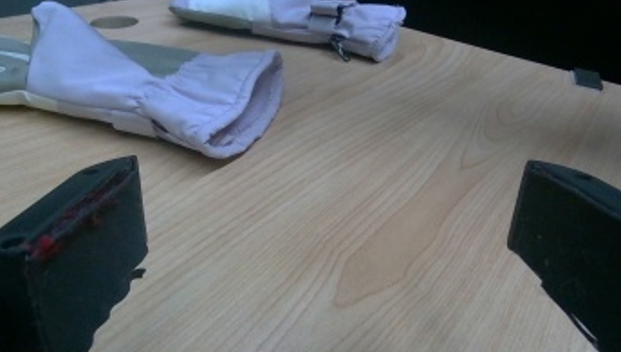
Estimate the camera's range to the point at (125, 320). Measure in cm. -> 13.9 centimeters
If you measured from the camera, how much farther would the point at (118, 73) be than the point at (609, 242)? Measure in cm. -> 16.4 centimeters
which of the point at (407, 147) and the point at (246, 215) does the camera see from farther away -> the point at (407, 147)
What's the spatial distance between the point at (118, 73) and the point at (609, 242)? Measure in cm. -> 24.7 centimeters
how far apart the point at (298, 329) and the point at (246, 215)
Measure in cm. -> 6.4 centimeters
